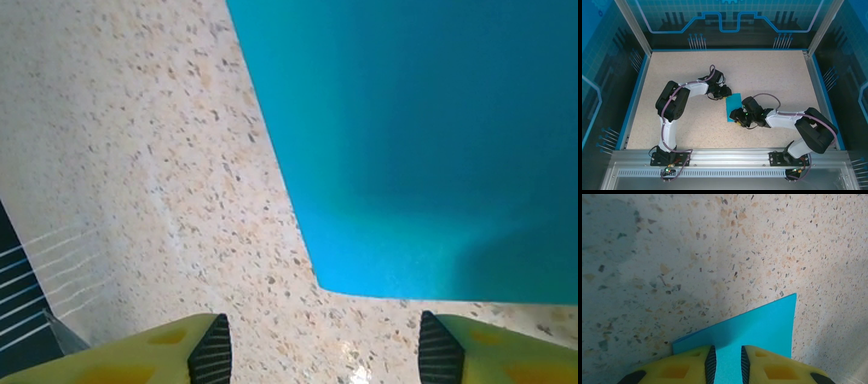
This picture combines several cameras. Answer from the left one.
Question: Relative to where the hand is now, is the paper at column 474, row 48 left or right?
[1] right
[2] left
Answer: [1] right

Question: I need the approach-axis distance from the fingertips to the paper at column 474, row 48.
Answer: 0.015 metres

